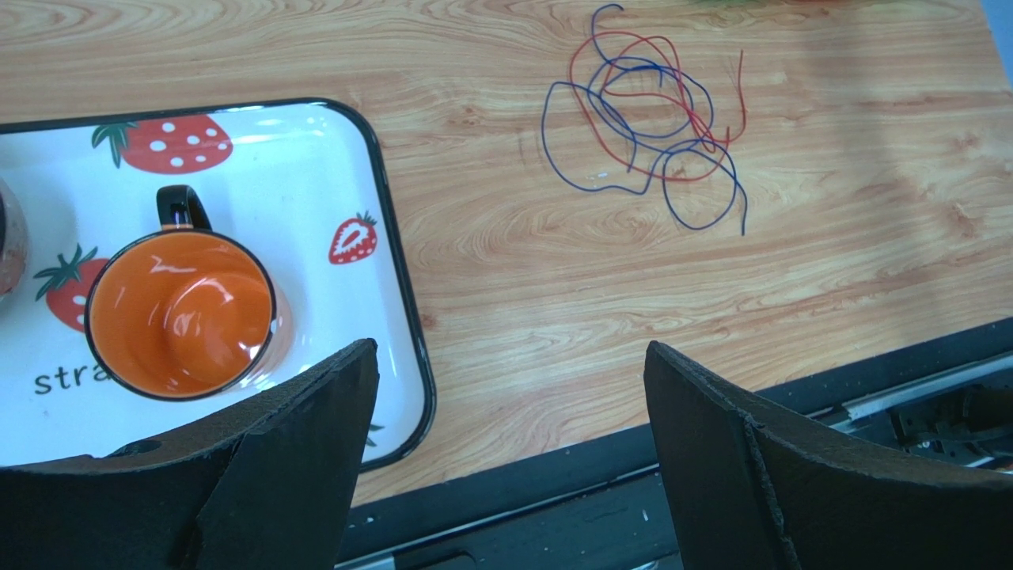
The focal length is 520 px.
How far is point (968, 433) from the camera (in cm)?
48.6
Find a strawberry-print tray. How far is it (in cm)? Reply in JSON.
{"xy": [279, 163], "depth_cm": 36.9}
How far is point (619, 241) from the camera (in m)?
0.439
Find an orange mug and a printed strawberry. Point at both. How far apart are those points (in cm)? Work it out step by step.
Orange mug: at (187, 315), depth: about 32.9 cm
Printed strawberry: at (177, 145), depth: about 35.2 cm
Difference in the image plane: about 11.8 cm
Depth difference = 35.2 - 32.9 = 2.3 cm
Distance = sqrt(difference in the image plane^2 + depth difference^2) = sqrt(11.8^2 + 2.3^2) = 12.0 cm
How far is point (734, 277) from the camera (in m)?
0.464
